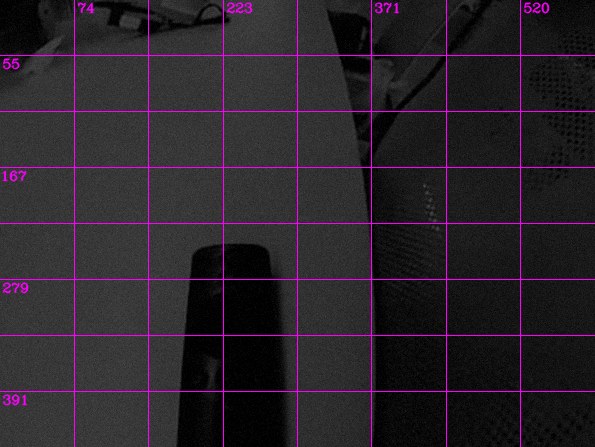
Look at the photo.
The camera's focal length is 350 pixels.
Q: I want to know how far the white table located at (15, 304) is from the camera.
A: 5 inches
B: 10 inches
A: A
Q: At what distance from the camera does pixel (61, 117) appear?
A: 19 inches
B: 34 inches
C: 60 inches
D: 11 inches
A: D
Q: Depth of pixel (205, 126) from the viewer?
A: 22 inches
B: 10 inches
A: B
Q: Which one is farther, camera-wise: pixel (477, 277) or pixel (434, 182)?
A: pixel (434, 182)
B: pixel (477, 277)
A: A
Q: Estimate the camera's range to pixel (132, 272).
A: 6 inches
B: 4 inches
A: A
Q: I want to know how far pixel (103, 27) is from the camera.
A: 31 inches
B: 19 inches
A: B
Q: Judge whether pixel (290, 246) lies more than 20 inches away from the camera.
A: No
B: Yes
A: A
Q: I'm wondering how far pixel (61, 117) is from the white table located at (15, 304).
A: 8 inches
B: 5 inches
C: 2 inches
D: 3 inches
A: A
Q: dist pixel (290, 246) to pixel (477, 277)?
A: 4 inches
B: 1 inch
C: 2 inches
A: A
